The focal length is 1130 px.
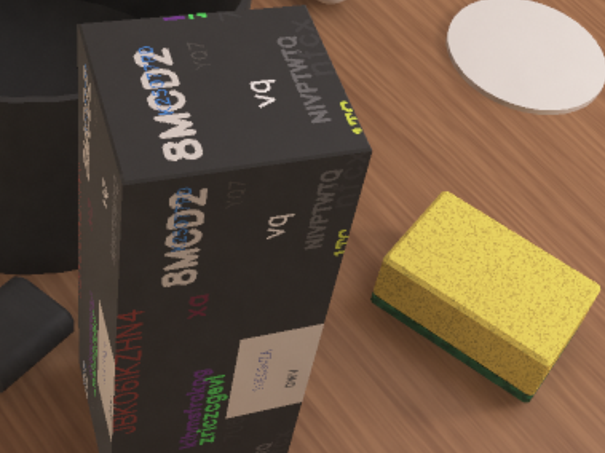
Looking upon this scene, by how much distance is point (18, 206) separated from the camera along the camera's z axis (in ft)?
1.593

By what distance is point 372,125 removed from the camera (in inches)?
24.37

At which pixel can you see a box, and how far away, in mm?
(206, 235), 344 mm

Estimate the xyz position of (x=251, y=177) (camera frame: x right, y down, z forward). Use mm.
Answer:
(-15, -14, 328)

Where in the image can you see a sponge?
(484, 294)

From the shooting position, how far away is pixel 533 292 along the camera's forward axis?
516mm

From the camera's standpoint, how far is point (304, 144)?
1.090 feet

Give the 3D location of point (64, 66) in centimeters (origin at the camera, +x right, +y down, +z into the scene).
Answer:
(-12.6, -8.6, 60.7)

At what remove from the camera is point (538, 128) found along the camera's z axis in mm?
637

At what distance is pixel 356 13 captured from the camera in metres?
0.677

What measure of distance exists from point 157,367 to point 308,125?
11.0 cm

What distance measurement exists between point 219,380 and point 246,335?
1.10 inches

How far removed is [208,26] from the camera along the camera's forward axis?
0.359m

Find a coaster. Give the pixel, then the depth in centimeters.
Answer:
(525,56), 66.9 centimeters

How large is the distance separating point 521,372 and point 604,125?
20.4cm

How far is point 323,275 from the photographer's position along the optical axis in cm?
38.1
